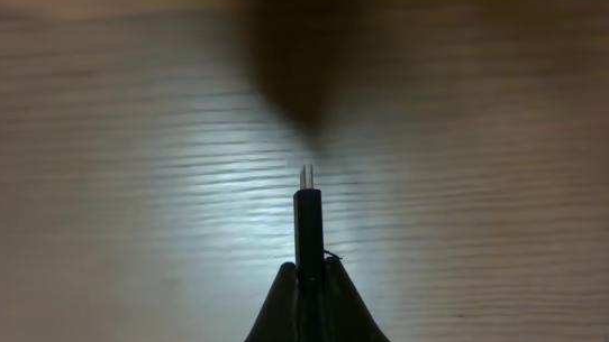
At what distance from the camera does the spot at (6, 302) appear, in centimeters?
Roughly 14.5 centimeters from the viewpoint.
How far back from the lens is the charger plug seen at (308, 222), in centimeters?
It's 9.2 centimeters away.
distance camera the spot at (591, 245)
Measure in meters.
The spot at (591, 245) sits about 0.137 meters away.
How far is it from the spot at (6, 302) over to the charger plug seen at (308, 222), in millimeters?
137 millimeters or so.
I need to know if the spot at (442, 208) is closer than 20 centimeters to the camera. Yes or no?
Yes.
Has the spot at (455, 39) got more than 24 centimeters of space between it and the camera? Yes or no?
No.
